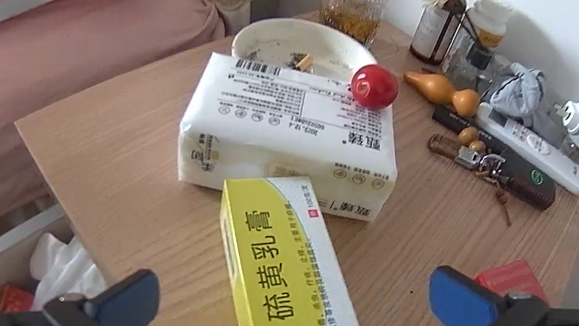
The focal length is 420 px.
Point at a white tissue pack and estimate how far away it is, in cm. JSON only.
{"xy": [254, 120], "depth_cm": 25.3}
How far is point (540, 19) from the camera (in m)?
0.404
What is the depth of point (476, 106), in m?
0.388
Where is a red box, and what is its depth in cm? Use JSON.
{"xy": [514, 277], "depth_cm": 25.8}
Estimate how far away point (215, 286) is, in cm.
23.9
